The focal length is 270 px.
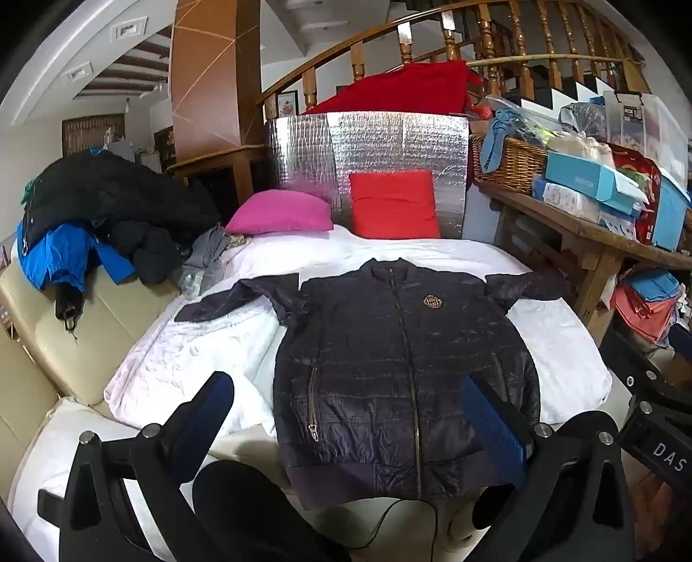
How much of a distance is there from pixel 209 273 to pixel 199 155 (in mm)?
662

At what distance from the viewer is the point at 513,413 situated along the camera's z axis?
0.07 m

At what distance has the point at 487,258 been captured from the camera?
89.1 cm

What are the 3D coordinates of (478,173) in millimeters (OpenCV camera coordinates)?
(606, -558, 1003)

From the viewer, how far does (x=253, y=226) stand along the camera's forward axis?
919mm

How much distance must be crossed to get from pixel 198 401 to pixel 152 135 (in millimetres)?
6106

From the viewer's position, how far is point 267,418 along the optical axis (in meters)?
0.41

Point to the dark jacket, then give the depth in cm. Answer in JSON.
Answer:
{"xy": [402, 368], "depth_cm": 45.6}

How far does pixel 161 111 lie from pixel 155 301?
537.4 cm

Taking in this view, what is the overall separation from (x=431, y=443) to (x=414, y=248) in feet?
2.53

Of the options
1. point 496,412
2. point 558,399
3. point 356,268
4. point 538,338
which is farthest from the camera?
point 356,268

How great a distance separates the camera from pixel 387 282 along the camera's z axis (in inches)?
28.91

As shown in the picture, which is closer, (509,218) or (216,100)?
(216,100)

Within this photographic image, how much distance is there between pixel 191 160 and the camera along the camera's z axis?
100.7cm

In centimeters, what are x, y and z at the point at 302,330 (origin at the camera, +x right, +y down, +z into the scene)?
(-9.2, 7.3, 56.5)

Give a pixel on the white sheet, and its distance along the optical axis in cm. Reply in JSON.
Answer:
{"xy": [194, 359], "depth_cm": 53.6}

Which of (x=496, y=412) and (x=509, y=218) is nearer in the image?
(x=496, y=412)

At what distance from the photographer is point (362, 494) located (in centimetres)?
33.9

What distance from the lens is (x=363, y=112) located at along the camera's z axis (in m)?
1.07
